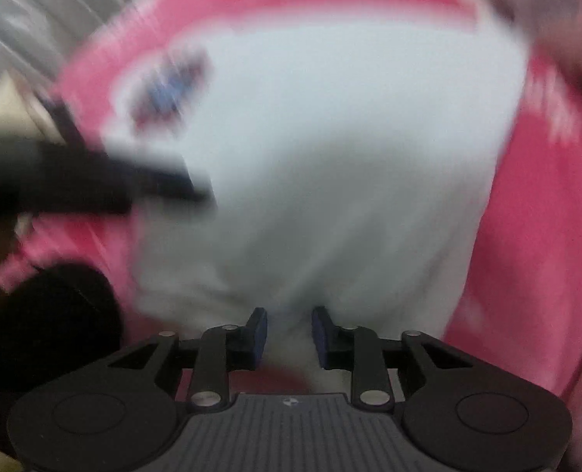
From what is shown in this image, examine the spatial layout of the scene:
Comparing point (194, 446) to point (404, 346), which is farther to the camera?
point (404, 346)

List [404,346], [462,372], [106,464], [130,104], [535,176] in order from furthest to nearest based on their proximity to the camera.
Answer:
1. [130,104]
2. [535,176]
3. [404,346]
4. [462,372]
5. [106,464]

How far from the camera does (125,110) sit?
33.6 cm

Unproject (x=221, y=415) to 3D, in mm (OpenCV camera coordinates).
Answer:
(-14, 37, 52)

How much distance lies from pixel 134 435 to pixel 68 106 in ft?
1.934

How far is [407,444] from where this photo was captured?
4.2 centimetres

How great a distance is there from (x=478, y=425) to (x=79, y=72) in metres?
0.743

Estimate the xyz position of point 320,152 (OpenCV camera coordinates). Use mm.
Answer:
(18, -51, 175)

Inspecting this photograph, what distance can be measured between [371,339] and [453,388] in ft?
0.113

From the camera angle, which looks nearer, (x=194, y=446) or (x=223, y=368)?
(x=194, y=446)

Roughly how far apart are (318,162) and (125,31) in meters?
0.610

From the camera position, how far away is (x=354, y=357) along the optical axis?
0.077m

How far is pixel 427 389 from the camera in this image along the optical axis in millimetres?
57

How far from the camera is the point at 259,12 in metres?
0.332

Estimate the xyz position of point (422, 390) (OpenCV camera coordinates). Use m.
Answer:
(0.031, 0.036, 0.058)

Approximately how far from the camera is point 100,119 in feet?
1.152

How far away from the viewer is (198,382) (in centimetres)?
6.3

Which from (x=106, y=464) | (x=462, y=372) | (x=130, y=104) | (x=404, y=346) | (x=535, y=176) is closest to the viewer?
(x=106, y=464)

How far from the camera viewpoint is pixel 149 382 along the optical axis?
59 millimetres

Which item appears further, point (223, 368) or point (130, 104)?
point (130, 104)

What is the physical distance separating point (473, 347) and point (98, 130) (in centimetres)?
50.8

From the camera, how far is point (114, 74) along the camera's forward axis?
0.383 m
